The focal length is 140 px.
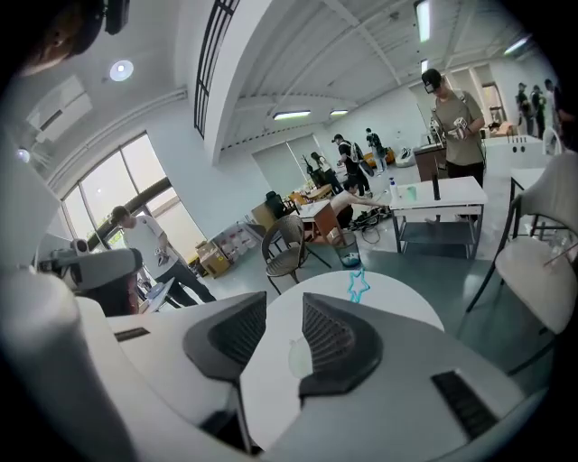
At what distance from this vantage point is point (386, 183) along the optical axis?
3181mm

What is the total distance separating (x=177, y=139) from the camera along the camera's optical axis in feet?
9.233

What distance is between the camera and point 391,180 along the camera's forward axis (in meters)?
0.828

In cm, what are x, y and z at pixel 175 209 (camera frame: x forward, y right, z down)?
(316.0, -309.9, -49.2)

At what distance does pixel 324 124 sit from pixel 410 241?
628.9cm

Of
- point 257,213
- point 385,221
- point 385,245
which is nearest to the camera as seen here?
point 385,245

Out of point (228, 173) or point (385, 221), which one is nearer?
point (385, 221)

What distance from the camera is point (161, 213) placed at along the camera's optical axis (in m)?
2.964

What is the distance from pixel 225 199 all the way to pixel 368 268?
3.742m

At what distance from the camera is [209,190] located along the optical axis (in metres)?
3.419

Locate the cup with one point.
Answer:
(301, 356)

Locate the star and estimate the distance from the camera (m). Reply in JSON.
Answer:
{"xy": [358, 286], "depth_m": 0.365}

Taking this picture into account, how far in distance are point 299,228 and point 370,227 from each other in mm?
1536

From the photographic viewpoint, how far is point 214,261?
2.779 m

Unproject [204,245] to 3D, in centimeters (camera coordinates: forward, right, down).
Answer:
(300.1, -200.1, 45.0)

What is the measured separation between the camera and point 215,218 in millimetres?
3530

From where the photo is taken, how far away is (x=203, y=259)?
8.952ft

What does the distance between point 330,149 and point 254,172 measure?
380.4 centimetres

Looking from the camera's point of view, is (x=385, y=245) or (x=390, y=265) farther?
(x=385, y=245)
